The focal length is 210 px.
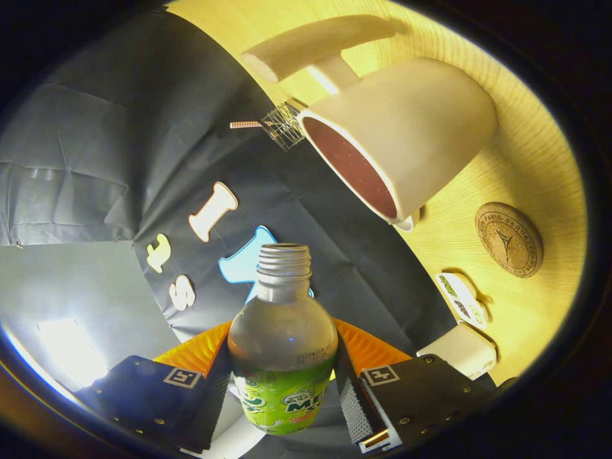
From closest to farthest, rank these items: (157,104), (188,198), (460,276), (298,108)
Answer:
(460,276), (298,108), (157,104), (188,198)

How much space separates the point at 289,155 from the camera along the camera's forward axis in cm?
72.5

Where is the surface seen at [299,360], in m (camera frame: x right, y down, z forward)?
(-0.001, 0.073, 0.083)

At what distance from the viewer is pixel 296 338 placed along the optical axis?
0.089 meters

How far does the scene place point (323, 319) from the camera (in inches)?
4.09

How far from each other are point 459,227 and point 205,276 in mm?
922

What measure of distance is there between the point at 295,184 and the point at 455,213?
22.23 inches

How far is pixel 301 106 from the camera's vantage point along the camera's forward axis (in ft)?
1.103

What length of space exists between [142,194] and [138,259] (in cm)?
60.2

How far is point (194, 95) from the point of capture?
0.564 meters

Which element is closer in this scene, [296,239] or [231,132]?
[296,239]

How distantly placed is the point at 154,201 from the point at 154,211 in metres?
0.078

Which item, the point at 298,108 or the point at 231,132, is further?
the point at 231,132

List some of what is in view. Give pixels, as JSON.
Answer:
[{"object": "table", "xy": [532, 319]}]

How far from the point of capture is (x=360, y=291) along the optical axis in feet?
1.949

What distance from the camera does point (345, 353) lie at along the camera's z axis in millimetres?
91

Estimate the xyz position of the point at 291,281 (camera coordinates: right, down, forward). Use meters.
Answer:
(-0.007, 0.029, 0.099)

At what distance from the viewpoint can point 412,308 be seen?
533 millimetres
